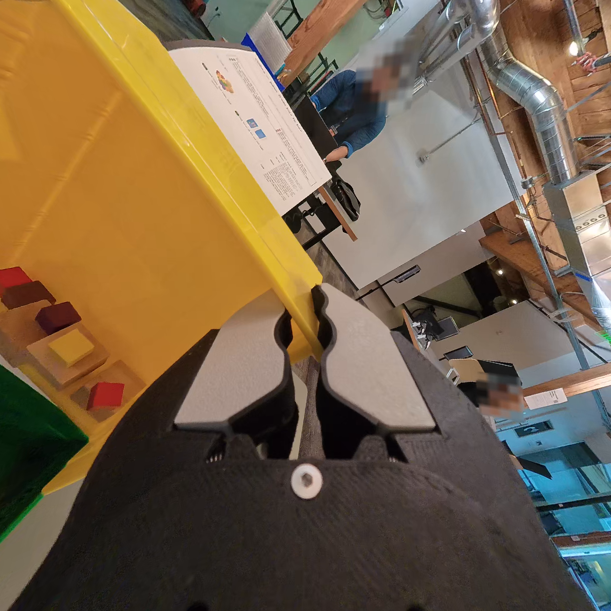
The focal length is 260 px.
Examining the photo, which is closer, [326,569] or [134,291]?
[326,569]

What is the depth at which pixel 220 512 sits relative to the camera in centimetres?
4.5

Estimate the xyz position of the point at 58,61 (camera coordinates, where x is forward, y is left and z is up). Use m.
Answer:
(0.136, 0.131, 0.129)

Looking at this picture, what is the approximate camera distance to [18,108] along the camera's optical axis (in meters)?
0.148

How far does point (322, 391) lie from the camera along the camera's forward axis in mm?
75

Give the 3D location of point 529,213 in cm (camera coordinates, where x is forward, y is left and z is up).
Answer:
(378.1, -330.7, 136.4)

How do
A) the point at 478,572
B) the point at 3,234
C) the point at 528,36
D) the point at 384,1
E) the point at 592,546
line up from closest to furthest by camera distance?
1. the point at 478,572
2. the point at 3,234
3. the point at 528,36
4. the point at 384,1
5. the point at 592,546

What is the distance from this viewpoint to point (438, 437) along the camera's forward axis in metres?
0.061

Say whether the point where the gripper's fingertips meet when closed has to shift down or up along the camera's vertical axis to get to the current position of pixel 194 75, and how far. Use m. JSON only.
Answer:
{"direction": "up", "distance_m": 0.348}

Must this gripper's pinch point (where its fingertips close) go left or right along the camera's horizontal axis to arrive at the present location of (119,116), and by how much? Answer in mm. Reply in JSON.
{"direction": "left", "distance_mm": 112}

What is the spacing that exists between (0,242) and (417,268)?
3.273 m

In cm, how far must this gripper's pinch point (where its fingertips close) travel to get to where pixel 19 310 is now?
25.3

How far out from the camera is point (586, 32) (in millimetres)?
2368

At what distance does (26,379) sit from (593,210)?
4000 mm

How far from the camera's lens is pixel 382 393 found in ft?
0.233

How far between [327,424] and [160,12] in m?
5.958

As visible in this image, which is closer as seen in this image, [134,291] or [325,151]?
[134,291]

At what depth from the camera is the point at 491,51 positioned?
2456mm

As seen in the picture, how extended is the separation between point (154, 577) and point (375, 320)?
86mm

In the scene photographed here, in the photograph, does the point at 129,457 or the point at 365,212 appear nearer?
the point at 129,457

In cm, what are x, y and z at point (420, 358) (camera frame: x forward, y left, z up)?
(8.3, -3.7, -1.7)

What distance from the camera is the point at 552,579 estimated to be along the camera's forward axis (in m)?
0.042

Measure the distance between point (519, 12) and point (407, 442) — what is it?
448.4cm

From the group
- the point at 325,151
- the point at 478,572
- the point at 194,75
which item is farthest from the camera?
the point at 325,151

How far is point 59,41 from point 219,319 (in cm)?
17.1

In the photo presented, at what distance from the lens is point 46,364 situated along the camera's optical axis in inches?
8.50

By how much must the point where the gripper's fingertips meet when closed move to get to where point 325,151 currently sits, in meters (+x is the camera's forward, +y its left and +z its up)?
(1.468, -0.126, 0.957)
